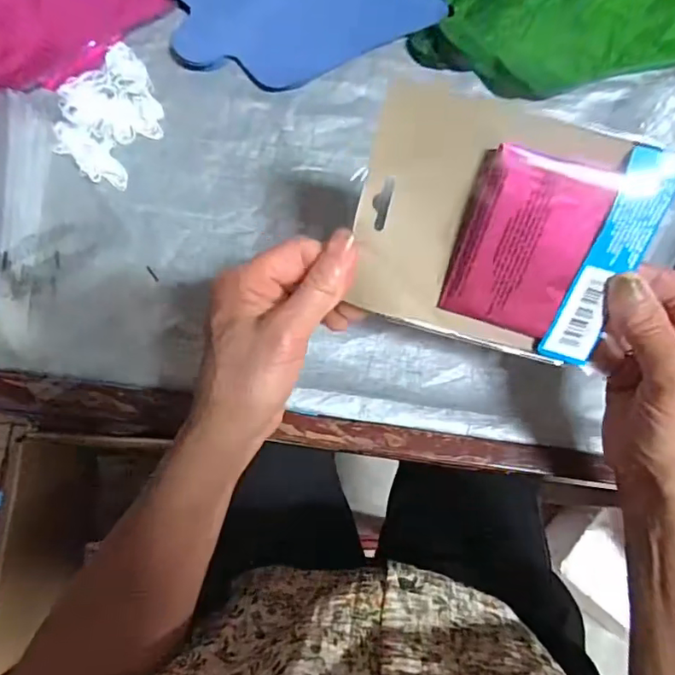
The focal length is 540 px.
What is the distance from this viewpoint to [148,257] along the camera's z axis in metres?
0.43

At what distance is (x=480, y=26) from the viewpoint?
48.1 cm

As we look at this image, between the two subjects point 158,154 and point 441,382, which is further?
point 158,154

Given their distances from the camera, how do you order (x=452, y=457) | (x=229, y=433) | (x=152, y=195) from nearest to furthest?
1. (x=229, y=433)
2. (x=452, y=457)
3. (x=152, y=195)

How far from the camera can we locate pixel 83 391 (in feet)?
1.27

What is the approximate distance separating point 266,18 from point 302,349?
0.34m

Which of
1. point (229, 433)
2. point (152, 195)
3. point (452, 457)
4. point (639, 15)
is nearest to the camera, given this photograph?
point (229, 433)

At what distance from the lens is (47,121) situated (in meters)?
0.45

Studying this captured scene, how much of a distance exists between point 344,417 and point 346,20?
341mm

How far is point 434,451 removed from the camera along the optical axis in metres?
0.38

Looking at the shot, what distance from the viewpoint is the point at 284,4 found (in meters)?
0.50

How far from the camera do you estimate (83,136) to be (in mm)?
449

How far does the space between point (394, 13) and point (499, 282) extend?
31.3 cm

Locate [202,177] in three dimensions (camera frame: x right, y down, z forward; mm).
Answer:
(-110, -126, 453)

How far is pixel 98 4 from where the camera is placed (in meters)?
0.50

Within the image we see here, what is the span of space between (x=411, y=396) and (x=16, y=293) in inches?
12.10

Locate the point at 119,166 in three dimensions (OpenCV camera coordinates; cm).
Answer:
(-17.6, -13.4, 44.9)

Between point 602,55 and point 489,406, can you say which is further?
point 602,55

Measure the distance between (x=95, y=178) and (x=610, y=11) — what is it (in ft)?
1.48

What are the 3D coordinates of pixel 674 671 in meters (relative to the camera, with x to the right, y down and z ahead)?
(0.197, 0.197, 0.297)

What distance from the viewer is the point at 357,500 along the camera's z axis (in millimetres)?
1036

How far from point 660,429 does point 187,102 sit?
1.390 feet
